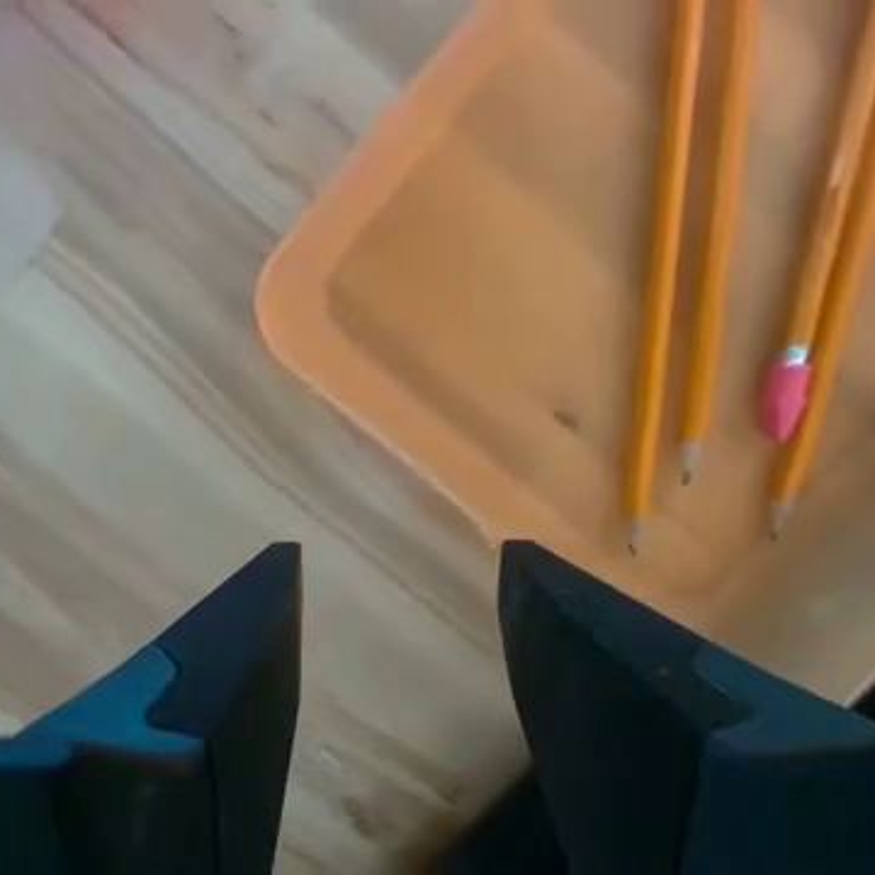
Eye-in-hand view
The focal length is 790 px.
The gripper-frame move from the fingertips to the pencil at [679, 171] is 3.6 inches to the right, 1.9 inches up and 6.1 inches forward.
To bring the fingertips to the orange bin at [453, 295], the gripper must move 1.0 inches to the right, 0.4 inches up and 6.2 inches forward.
